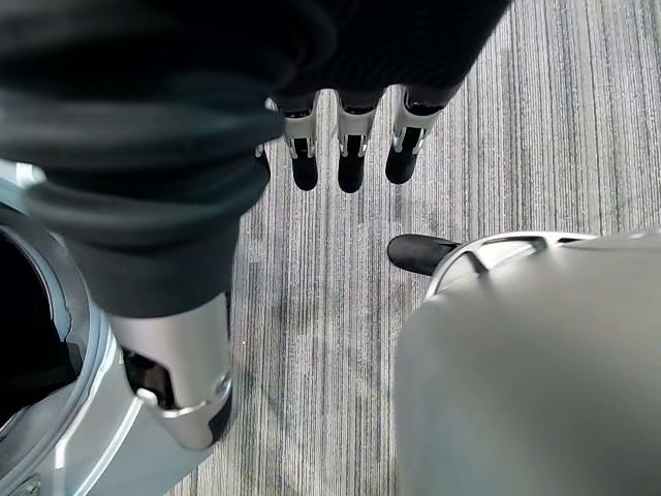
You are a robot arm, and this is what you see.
- Pixel (328, 59) is it farther from camera than pixel (486, 158)?
- no
- So how far is pixel (483, 187) from pixel (328, 59)?
- That's roughly 0.584 metres.
- I'd like the distance from the camera to pixel (44, 433).
- Somewhere near 0.360 metres.
- Let me know the depth of pixel (483, 187).
- Roughly 0.567 metres from the viewpoint.
- For the log: distance between pixel (513, 54) and pixel (486, 158)?
- approx 0.187 metres
- Need depth of pixel (513, 54) from the camera.
- The camera is 0.567 metres from pixel (513, 54).
- What's the camera's distance to pixel (413, 275)?
- That's 0.584 metres.
